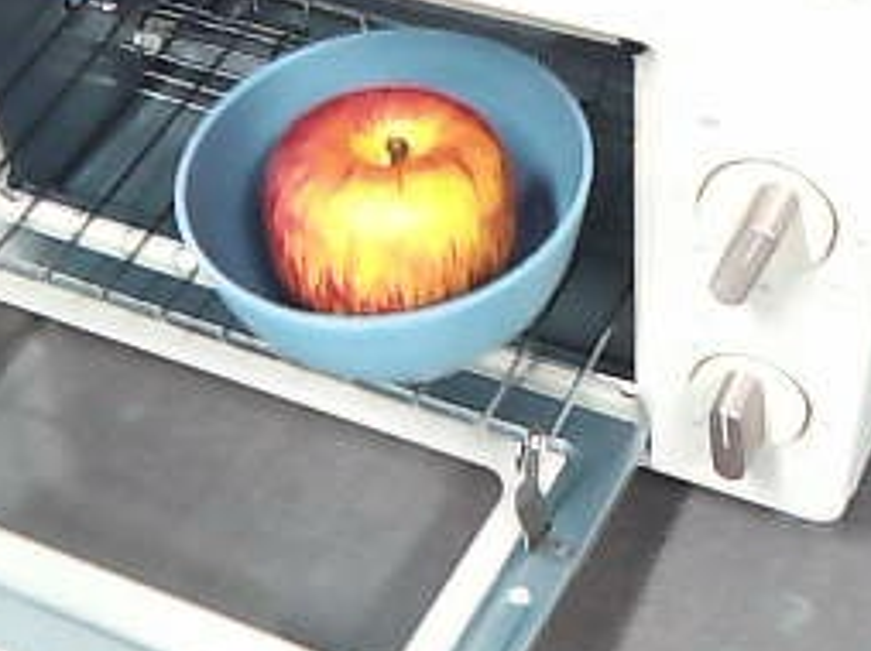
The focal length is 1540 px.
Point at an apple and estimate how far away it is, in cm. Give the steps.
Position in the image: (392, 197)
Edge pixels: (262, 200), (516, 200)
Apparent size = 516 − 262 = 254 px
Actual size ≈ 7.2 cm
Distance = focal length × actual size / apparent size = 1540 × 7.2 / 254 = 43.7 cm
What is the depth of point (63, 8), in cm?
56.4
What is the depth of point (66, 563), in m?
0.475
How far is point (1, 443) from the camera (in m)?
0.576
